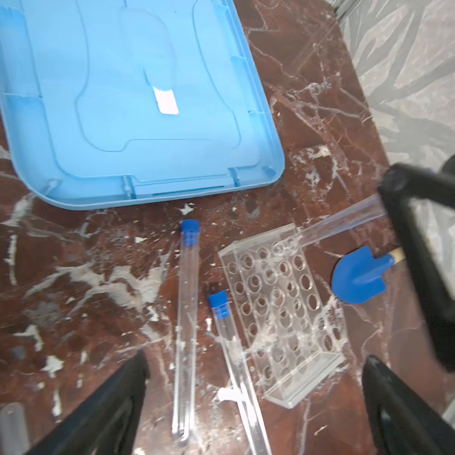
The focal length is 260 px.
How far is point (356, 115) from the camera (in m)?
0.463
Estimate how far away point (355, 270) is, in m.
0.338
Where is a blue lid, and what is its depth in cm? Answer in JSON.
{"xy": [137, 116], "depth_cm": 23.8}
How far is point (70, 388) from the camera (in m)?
0.167
